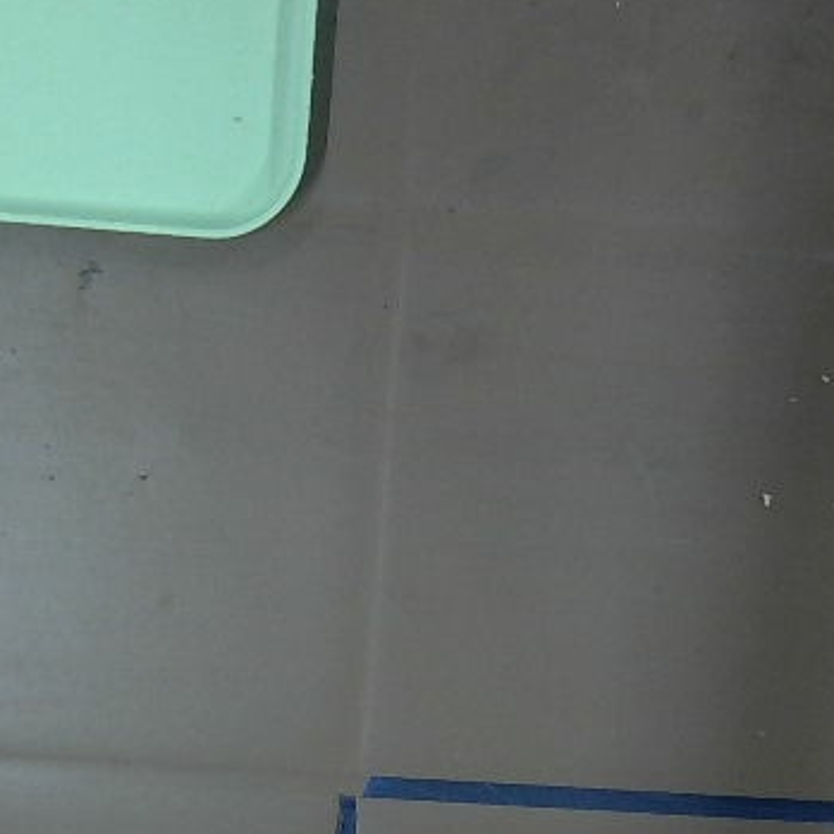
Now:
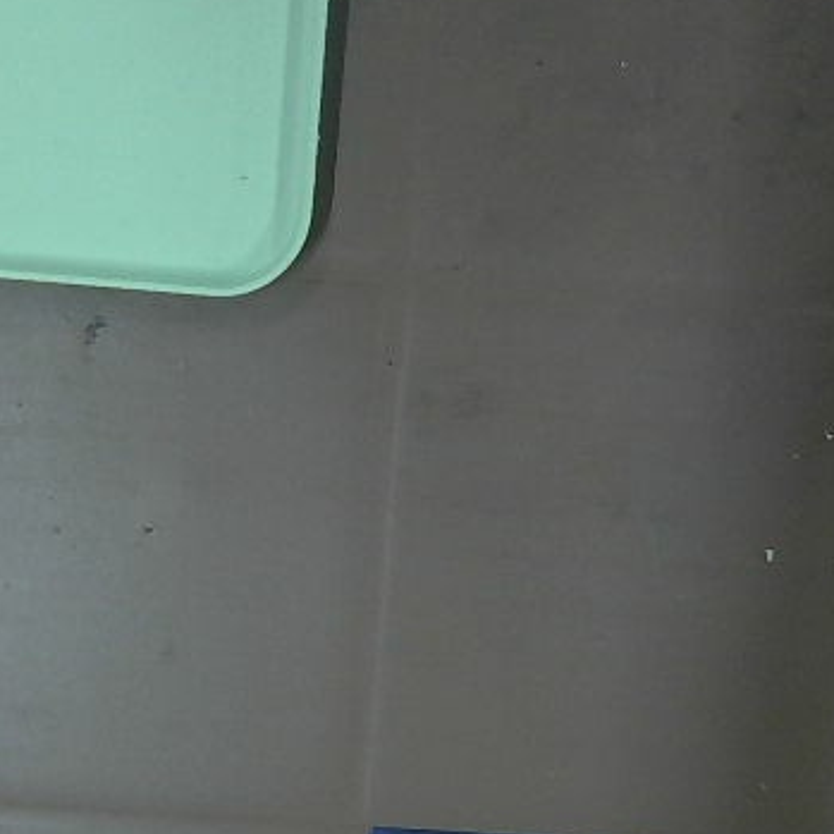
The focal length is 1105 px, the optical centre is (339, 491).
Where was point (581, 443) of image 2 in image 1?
[578, 387]
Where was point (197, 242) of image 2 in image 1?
[191, 185]
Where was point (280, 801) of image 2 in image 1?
[278, 751]
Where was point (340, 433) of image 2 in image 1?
[336, 378]
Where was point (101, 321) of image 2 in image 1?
[96, 266]
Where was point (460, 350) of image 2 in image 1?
[456, 293]
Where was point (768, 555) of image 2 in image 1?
[765, 500]
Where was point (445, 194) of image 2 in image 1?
[440, 135]
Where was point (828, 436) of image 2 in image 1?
[824, 378]
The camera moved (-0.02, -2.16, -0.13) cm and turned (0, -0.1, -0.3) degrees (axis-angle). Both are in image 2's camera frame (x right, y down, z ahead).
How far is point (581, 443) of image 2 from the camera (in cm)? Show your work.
Match in image 1: (578, 387)
Lens distortion: small
Corrected for the turn = (578, 387) rotated by (0, 0.1, 0.3) degrees = (581, 388)
Shift in y = 388 − 443 = -55 px
Pixels from centre = 388 − 491 = -103 px
Depth = (focal length × move down − pixels from centre × move ahead) ÷ shift = (1105 × (-2.16) − (-103) × (-0.13)) ÷ (-55) = (-2386.8 − 13.39) ÷ (-55) = -2400.19 ÷ (-55) = 43.6 cm
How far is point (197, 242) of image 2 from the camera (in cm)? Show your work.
Match in image 1: (191, 185)
Lens distortion: small
Corrected for the turn = (191, 185) rotated by (0, 0.1, 0.3) degrees = (195, 184)
Shift in y = 184 − 242 = -58 px
Pixels from centre = 184 − 491 = -307 px
Depth = (focal length × move down − pixels from centre × move ahead) ÷ shift = (1105 × (-2.16) − (-307) × (-0.13)) ÷ (-58) = (-2386.8 − 39.91) ÷ (-58) = -2426.71 ÷ (-58) = 41.8 cm
